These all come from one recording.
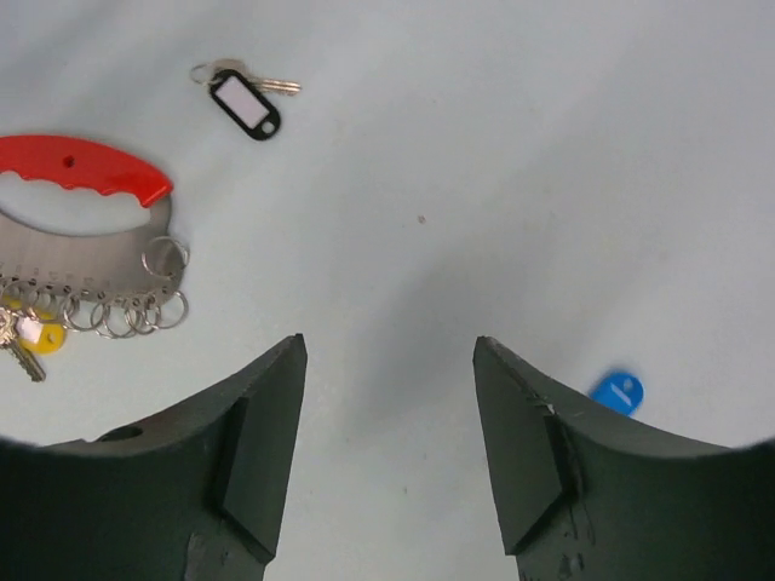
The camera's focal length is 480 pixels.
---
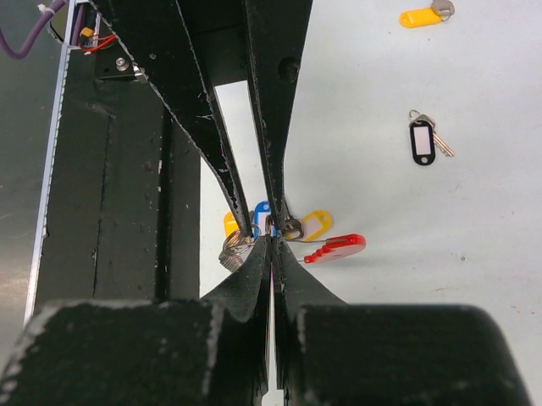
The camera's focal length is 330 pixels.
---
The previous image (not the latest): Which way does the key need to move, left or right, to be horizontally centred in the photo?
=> right
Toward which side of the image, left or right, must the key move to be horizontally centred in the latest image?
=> left
